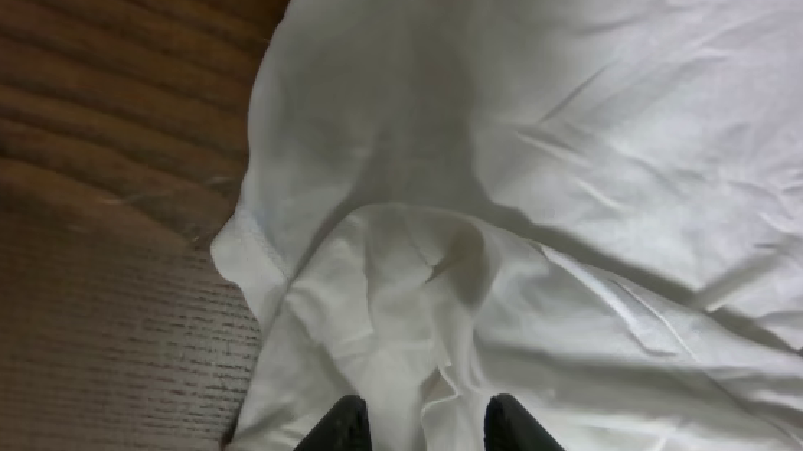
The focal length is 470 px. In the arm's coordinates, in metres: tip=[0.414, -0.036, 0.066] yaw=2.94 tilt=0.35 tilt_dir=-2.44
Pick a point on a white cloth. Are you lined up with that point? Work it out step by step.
White cloth: at (648, 127)
Where the gripper would land: (382, 311)
Gap right in the image ≈ 0.098 m
Gap up in the image ≈ 0.065 m
Image right, in the arm's axes = (cos(yaw), sin(yaw)) = (cos(2.94), sin(2.94)) = (-0.980, 0.200)
Image up, in the arm's axes = (-sin(yaw), cos(yaw)) = (-0.200, -0.980)
Move = gap right × image right + gap up × image up = 0.098 × (-0.980, 0.200) + 0.065 × (-0.200, -0.980) = (-0.109, -0.044) m
Goal = tip + move = (0.414, -0.036) + (-0.109, -0.044) = (0.305, -0.080) m
Distance to move = √((-0.109)² + (-0.044)²) = 0.118 m
Lined up (within 0.02 m)? 0.118 ≥ 0.02, so no
